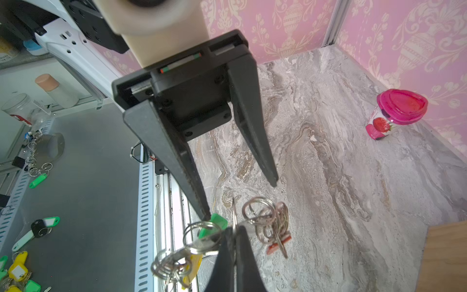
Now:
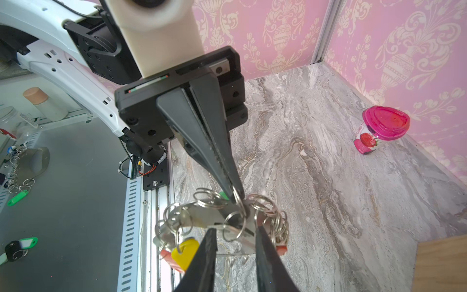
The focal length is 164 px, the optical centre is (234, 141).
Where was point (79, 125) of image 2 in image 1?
[90, 111]
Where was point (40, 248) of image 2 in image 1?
[62, 227]
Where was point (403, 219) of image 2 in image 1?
[415, 204]
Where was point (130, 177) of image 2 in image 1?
[142, 162]
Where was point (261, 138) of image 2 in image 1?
[270, 124]
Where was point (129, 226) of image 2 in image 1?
[144, 208]
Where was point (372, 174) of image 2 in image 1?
[384, 160]
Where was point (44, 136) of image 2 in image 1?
[57, 122]
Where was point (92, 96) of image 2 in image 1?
[104, 80]
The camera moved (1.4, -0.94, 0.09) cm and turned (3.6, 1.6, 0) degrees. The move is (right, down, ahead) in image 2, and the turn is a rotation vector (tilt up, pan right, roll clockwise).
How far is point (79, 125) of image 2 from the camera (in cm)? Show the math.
Match in image 1: (90, 111)
Lens distortion: small
With the camera's turn undone = (90, 111) rotated by (-3.6, -1.6, 0) degrees = (83, 121)
Disparity in x = 83 - 79 = 4 px, too small to triangulate
Depth by eye: about 61.5 cm
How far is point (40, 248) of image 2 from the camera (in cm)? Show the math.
Match in image 1: (62, 227)
Lens distortion: small, but non-square pixels can throw off triangulation
Depth by eye: about 39.0 cm
